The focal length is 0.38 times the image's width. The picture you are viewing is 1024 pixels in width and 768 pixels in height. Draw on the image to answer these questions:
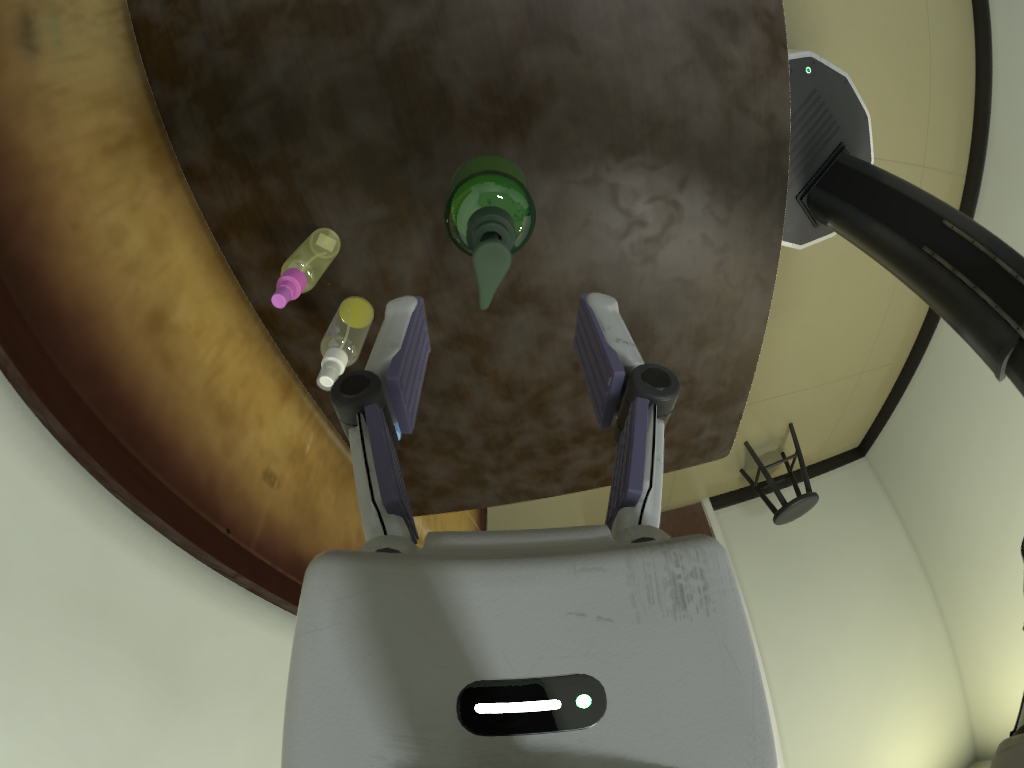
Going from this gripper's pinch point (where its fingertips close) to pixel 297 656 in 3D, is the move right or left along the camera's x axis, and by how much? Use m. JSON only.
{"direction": "left", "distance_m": 0.027}

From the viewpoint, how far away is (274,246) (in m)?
0.33

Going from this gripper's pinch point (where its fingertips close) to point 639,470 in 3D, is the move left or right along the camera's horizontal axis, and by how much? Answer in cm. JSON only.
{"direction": "right", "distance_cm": 3.1}

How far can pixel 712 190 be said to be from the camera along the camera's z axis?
31.7cm

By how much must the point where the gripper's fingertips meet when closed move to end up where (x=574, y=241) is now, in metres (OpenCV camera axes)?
(0.063, -0.121, 0.219)

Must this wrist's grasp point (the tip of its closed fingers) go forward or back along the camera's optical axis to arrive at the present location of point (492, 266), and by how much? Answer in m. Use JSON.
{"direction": "forward", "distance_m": 0.067}

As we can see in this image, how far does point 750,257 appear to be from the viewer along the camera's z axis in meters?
0.37

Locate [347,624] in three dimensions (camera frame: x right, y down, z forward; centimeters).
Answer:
(-2.3, 3.4, 4.5)

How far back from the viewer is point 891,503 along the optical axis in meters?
1.76

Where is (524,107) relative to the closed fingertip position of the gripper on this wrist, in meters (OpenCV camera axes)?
(0.013, -0.212, 0.131)

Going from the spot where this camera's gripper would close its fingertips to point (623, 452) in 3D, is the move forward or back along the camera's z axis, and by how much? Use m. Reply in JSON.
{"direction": "back", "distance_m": 0.040}

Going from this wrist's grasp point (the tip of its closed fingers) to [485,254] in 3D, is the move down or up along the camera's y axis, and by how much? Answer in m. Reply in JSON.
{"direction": "up", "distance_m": 0.053}

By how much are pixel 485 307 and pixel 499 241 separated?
4.3 cm

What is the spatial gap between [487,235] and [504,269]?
0.104 ft

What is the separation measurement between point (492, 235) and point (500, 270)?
1.17 inches

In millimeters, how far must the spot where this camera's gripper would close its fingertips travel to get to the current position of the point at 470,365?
318

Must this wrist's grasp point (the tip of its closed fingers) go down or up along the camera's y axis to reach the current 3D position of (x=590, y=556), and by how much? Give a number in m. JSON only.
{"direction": "down", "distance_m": 0.041}

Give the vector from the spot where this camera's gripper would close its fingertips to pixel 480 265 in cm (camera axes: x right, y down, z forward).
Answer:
(-1.4, -4.8, 6.7)

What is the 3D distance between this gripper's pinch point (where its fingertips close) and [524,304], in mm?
273

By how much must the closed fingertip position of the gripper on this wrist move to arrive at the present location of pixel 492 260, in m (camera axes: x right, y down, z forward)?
(-0.007, -0.050, 0.065)
